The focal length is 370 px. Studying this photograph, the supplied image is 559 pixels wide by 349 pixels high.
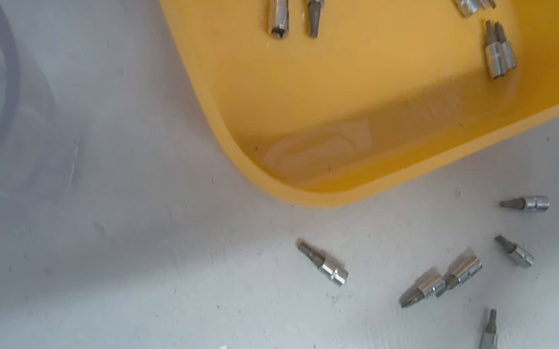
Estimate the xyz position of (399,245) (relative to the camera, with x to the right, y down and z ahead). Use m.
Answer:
(0.084, 0.047, 0.244)

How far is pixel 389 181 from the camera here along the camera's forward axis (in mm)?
172

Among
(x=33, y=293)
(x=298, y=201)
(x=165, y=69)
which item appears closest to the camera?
(x=298, y=201)

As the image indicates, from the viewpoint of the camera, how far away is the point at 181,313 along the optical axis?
0.665 feet

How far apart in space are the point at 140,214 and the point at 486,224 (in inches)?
9.44

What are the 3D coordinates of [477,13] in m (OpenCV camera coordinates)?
(0.147, -0.110, 0.279)

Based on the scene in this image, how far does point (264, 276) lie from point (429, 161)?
4.41 inches

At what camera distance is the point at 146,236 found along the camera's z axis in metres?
0.20

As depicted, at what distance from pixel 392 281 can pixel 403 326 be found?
3.1cm

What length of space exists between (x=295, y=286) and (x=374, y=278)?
0.182 ft

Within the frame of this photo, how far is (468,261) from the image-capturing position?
0.825 ft

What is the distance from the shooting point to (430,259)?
248 mm

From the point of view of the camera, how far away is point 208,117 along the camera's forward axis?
0.506ft

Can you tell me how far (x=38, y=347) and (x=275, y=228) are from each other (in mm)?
136

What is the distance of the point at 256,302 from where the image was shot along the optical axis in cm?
21.4

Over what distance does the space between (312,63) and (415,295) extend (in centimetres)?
15.9

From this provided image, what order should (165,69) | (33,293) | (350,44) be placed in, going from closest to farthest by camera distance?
(33,293) < (165,69) < (350,44)

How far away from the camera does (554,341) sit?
10.46 inches

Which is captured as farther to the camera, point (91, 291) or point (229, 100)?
point (229, 100)

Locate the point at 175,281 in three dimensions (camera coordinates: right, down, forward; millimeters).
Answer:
(-58, 58, 205)

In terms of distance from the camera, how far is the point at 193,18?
222mm

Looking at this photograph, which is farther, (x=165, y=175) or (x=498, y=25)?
(x=498, y=25)

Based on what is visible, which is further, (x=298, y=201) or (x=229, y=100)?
(x=229, y=100)
